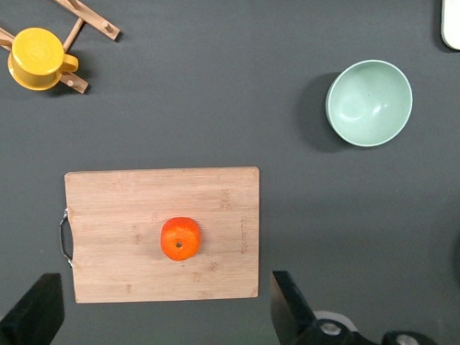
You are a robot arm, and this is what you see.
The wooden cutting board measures 32.5 centimetres across.
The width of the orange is 6.5 centimetres.
